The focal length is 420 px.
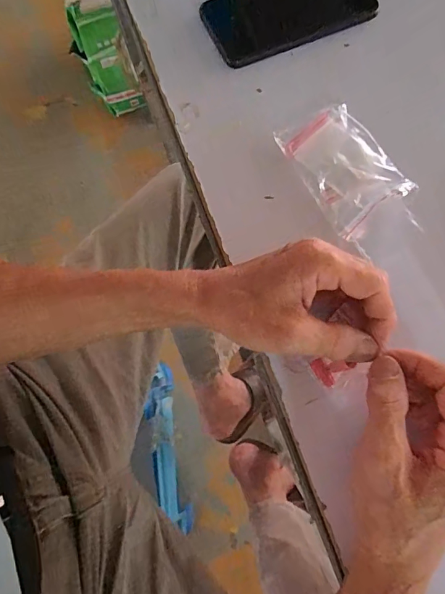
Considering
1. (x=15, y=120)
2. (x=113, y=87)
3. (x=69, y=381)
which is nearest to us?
(x=69, y=381)

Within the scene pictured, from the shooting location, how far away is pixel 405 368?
260mm

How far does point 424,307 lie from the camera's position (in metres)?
0.328

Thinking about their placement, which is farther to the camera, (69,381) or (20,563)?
(69,381)

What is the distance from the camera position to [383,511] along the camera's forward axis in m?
0.233

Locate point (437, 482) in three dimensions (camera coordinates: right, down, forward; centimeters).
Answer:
(11.6, 10.0, 22.6)

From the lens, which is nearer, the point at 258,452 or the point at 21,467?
the point at 21,467

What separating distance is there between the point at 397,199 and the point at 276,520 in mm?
538

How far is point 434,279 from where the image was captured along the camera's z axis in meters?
0.332

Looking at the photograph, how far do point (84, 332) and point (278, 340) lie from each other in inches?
5.71

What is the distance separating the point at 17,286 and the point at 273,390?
7.86 inches

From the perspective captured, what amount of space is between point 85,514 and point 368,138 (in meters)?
0.398

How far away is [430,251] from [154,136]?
3.739ft

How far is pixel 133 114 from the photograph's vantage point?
4.171 feet

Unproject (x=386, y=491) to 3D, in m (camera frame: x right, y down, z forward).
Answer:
(0.091, 0.107, 0.233)

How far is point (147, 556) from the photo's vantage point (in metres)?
0.425

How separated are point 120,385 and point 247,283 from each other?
10.57 inches

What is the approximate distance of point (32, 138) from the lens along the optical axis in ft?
4.629

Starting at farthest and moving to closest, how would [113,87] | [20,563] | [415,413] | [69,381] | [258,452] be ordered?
[113,87] → [258,452] → [69,381] → [20,563] → [415,413]

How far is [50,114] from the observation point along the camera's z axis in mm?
1344

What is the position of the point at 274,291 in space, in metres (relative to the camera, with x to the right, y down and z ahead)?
(0.032, -0.003, 0.257)

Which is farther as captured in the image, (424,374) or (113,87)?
(113,87)

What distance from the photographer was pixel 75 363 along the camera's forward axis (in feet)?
1.475
